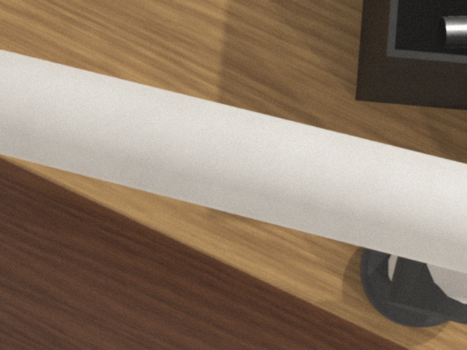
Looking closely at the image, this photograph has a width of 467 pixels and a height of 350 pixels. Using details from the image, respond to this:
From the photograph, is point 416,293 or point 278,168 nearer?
point 278,168

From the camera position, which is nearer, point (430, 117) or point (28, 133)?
point (28, 133)

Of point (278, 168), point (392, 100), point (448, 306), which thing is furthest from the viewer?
point (392, 100)

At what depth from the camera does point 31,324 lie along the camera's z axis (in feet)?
6.60

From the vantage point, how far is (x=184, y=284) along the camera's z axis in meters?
2.02

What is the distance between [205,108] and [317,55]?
51.1 centimetres

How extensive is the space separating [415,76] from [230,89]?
0.21 meters

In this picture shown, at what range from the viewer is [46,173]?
4.267 ft

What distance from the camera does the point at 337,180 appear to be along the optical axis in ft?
2.62

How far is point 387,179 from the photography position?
795mm

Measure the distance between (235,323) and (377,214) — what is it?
124.0 centimetres

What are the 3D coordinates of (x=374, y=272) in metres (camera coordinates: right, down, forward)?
(0.127, 0.088, 1.263)

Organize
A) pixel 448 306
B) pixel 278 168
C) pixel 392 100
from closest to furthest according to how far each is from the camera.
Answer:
pixel 278 168 < pixel 448 306 < pixel 392 100

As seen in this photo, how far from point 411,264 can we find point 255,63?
0.975ft

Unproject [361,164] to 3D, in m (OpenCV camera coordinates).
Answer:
(0.073, -0.006, 0.800)

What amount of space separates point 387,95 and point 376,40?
11.0 cm

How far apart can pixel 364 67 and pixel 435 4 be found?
0.12 metres

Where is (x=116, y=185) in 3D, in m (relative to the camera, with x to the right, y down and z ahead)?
(-0.109, 0.010, 1.301)

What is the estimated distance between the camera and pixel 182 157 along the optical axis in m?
0.81

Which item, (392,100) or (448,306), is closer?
(448,306)

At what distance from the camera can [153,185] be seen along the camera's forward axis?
2.707 ft

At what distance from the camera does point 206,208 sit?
1301 millimetres

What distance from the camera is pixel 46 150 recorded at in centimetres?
82.9
